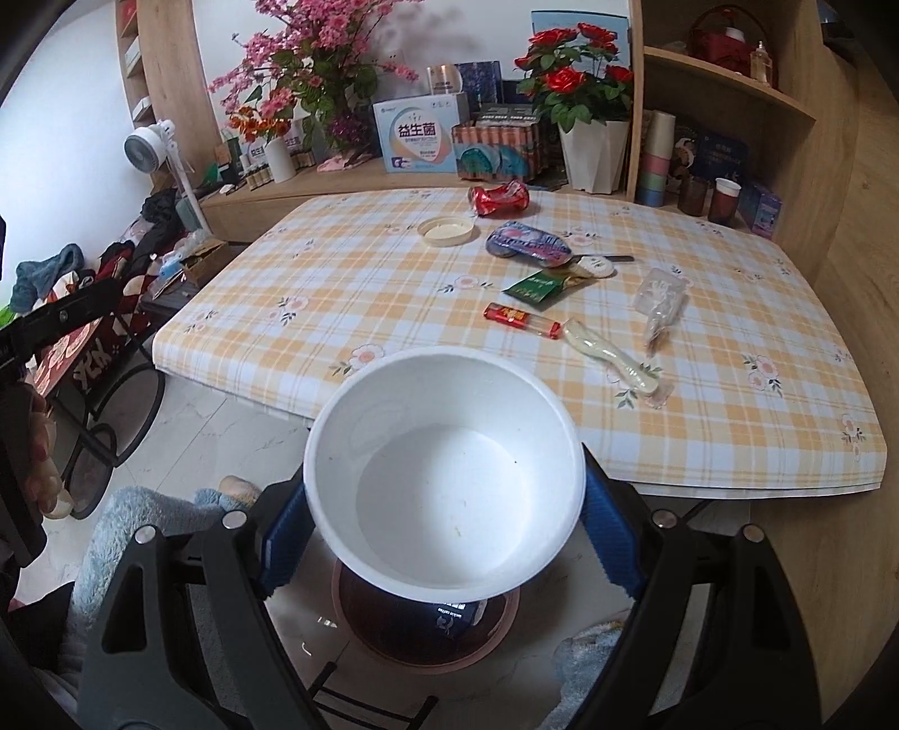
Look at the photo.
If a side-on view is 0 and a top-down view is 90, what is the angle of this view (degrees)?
48°.
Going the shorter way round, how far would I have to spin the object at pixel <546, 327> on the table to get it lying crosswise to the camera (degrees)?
28°.
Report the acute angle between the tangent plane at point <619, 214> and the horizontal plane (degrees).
0°.
